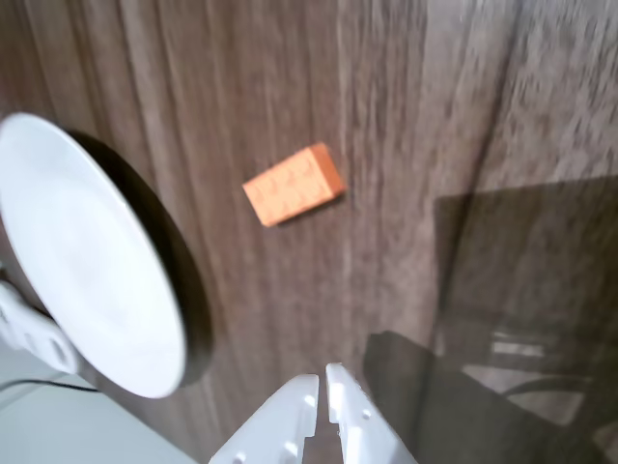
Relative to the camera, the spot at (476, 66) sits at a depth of 8 cm.
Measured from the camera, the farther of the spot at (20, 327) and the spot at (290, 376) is the spot at (20, 327).
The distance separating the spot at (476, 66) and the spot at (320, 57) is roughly 4 cm.
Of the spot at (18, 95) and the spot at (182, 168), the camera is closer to the spot at (182, 168).
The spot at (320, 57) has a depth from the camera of 10 cm.
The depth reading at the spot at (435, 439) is 13 cm.
